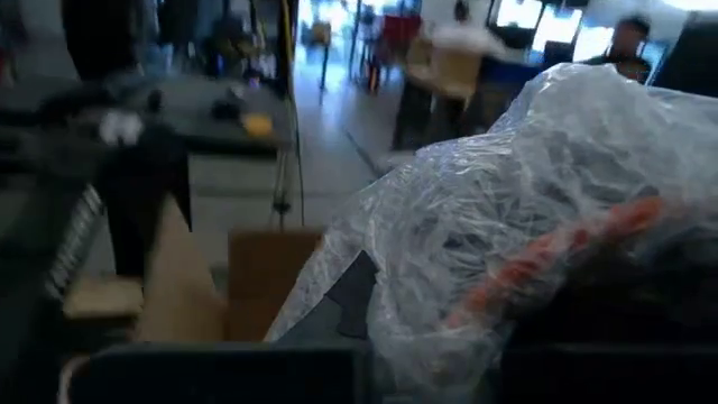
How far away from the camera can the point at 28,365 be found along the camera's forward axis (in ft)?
0.751

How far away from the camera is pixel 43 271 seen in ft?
0.867

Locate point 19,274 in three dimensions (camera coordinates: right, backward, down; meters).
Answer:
(-0.243, -0.258, 0.051)

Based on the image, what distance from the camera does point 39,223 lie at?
0.931 feet

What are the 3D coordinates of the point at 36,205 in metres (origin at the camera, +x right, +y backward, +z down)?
(-0.262, -0.292, 0.002)

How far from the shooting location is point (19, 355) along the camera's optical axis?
22.6 centimetres

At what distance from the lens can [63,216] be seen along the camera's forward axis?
290 mm

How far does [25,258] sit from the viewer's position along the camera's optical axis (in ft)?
0.876

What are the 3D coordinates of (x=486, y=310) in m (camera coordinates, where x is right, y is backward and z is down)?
(0.021, -0.059, 0.017)

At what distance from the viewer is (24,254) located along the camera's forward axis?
26.9 cm

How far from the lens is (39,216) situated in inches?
11.32

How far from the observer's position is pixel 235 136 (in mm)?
665
